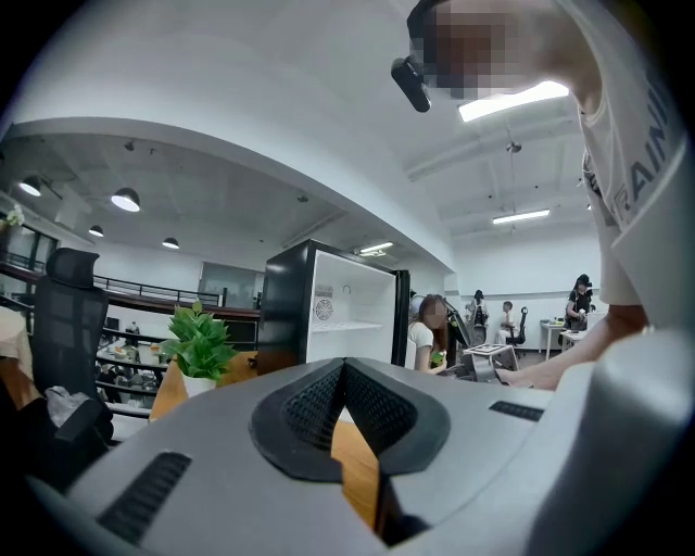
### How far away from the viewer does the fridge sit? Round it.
About 64 centimetres.

